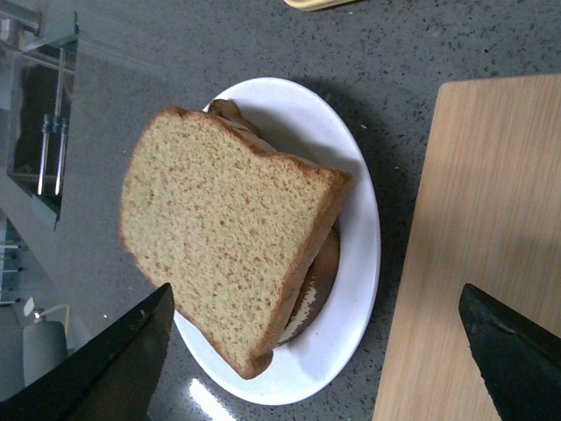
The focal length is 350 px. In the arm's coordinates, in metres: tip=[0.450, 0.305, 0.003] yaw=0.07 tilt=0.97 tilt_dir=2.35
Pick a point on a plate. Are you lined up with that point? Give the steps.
Plate: at (296, 122)
Going straight down, the gripper lands at: (419, 285)
Gap right in the picture ≈ -0.053 m
Gap up in the picture ≈ 0.085 m
Picture right, in the arm's axes = (cos(yaw), sin(yaw)) = (cos(0.07), sin(0.07)) = (0.998, 0.070)
Picture up, in the arm's axes = (-sin(yaw), cos(yaw)) = (-0.070, 0.998)
Move = gap right · picture right + gap up · picture up = -0.053 · (0.998, 0.070) + 0.085 · (-0.070, 0.998) = (-0.059, 0.081) m
Goal = tip + move = (0.450, 0.305) + (-0.059, 0.081) = (0.391, 0.386) m
Distance to move = √((-0.059)² + 0.081²) = 0.100 m
Lined up (within 0.02 m)? 0.100 ≥ 0.02, so no
